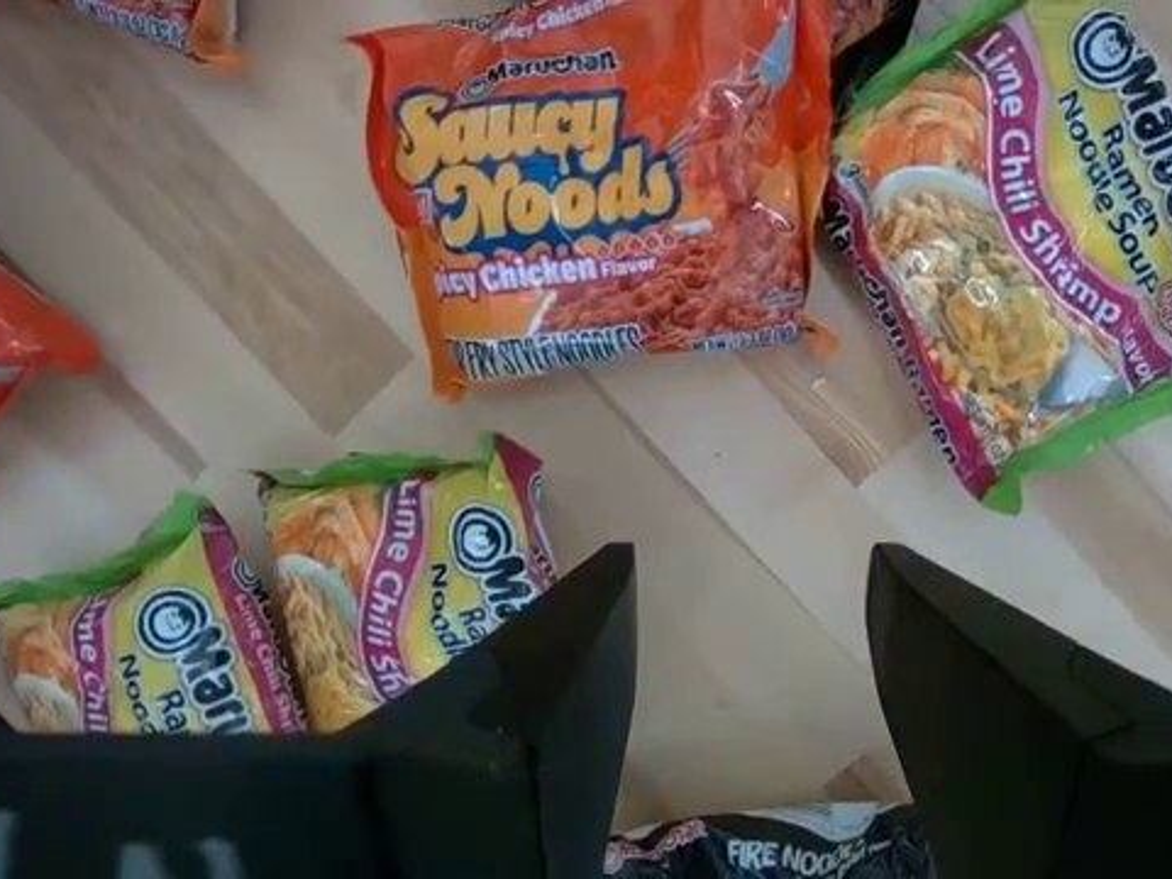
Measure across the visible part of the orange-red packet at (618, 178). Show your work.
Actual size ≈ 13.7 cm
Opposite edges: (393, 214), (827, 146)
Size in the image = √((827 − 393)² + (214 − 146)²) = 439 px
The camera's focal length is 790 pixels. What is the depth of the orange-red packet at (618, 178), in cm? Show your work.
Distance from the camera = focal length × actual size ÷ size in the image = 790 × 13.7 ÷ 439 = 24.7 cm
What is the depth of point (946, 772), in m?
0.08
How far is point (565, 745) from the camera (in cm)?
7.2
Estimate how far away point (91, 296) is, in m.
0.30
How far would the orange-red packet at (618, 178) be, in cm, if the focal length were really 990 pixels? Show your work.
Distance from the camera = focal length × actual size ÷ size in the image = 990 × 13.7 ÷ 439 = 30.9 cm
